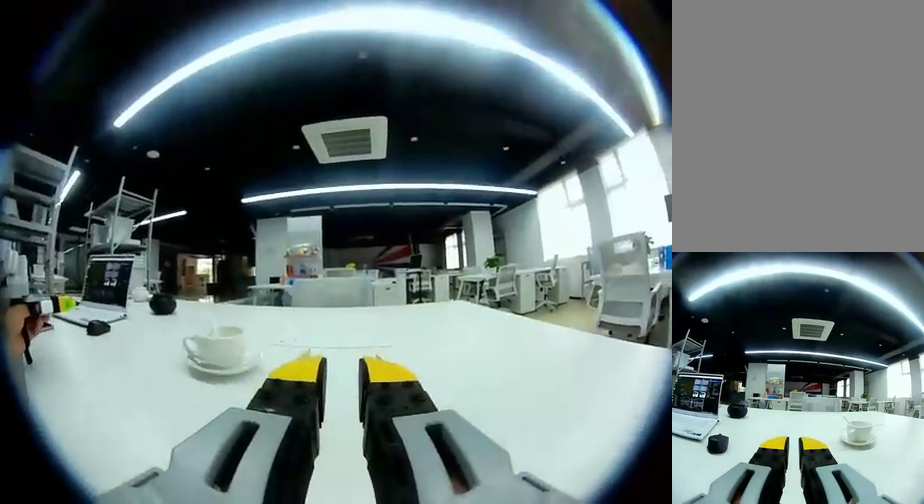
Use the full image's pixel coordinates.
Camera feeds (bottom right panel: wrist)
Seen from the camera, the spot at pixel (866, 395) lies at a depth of 161 inches.
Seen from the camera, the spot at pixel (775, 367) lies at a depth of 168 inches.
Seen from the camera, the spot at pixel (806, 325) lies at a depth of 92 inches.
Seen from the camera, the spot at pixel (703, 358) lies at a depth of 158 inches.
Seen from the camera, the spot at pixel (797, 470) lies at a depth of 7 inches.
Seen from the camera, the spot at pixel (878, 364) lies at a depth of 178 inches.
